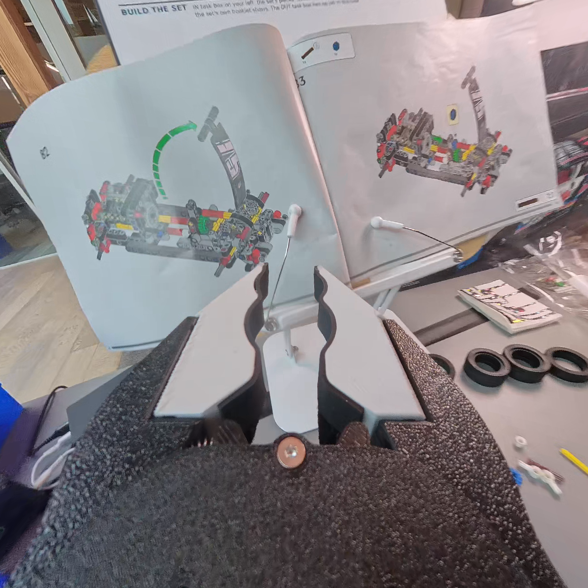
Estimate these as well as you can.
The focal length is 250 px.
What's the depth of the surface at x=51, y=30 in this frame? In cm, please. Answer: 221.5
Compare the depth of the surface at x=269, y=371 and the surface at x=37, y=1. Which is farther? Answer: surface at x=37, y=1
Which is nearer in depth, the surface at x=570, y=25 or the surface at x=231, y=415? Answer: surface at x=231, y=415
Is the surface at x=17, y=68 less than 80 cm from the camera? Answer: no
What is the depth value of the surface at x=525, y=85? In cm, please. Answer: 24.6
Give the 3D distance separating the surface at x=570, y=25 and the surface at x=269, y=371. In cm, please. Answer: 64.1
